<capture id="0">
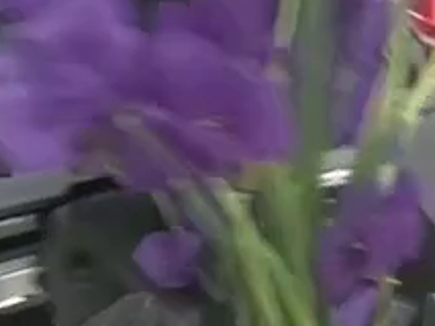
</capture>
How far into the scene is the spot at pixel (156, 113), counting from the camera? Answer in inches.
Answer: 5.0 inches.
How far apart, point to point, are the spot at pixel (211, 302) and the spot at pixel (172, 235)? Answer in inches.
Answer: 0.7 inches.
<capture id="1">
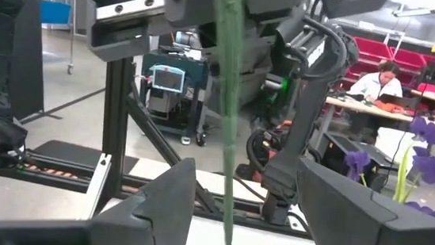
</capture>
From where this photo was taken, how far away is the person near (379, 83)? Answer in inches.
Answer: 121.1 inches.
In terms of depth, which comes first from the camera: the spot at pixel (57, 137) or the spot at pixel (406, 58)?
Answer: The spot at pixel (57, 137).
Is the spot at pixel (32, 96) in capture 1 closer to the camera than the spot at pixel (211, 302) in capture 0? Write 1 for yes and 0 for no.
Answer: 0
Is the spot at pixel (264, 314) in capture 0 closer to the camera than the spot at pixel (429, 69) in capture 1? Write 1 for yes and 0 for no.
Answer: 1
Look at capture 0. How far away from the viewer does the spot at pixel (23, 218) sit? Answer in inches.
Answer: 6.6 inches.
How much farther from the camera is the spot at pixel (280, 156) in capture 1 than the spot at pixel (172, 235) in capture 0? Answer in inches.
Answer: 13.4 inches.
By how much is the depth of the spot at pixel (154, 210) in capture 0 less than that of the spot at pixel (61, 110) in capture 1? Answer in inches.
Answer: 107.8 inches.
